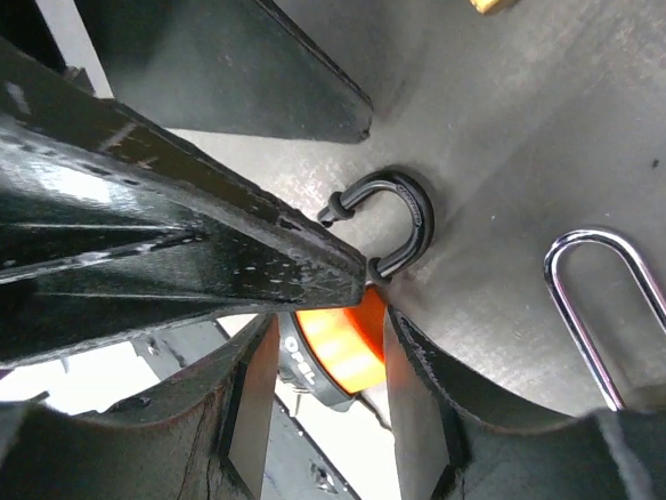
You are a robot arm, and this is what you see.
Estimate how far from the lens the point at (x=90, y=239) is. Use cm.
~7.5 cm.
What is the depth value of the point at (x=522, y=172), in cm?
~11.6 cm.
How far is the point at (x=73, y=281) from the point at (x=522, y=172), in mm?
~108 mm.
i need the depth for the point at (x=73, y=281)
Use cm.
~8.6 cm.
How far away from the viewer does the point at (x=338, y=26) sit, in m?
~0.134 m.
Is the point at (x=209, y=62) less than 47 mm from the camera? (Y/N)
N.
